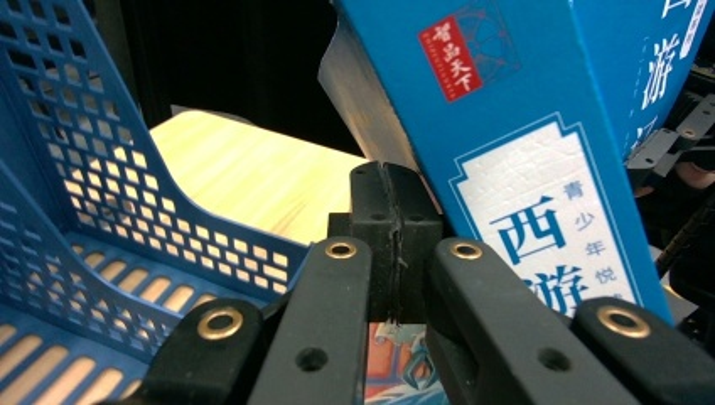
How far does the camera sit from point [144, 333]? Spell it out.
two hundred forty-nine millimetres
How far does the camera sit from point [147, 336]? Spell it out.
two hundred forty-six millimetres
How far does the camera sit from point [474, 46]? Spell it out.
eighty-eight millimetres
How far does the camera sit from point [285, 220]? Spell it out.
four hundred sixteen millimetres
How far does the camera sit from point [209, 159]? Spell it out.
four hundred eighty-seven millimetres
